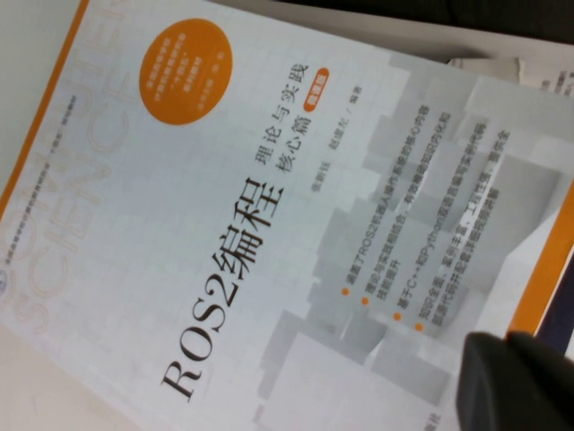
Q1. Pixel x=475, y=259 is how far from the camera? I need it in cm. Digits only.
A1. 19.8

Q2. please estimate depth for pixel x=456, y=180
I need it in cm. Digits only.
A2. 20.5

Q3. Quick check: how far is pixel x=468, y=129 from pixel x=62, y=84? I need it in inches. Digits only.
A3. 8.2

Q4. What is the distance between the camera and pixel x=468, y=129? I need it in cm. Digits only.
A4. 20.6

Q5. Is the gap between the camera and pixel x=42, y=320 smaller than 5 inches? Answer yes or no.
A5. no

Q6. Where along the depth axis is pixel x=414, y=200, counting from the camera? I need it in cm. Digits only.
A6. 21.0

